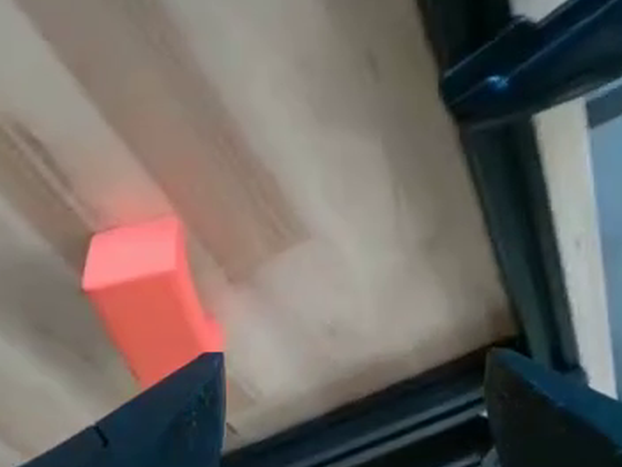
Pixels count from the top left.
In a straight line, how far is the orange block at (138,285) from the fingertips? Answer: Roughly 9.6cm
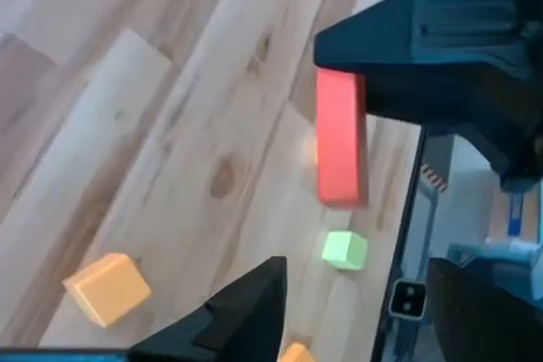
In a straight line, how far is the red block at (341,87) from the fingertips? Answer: Roughly 6.9cm
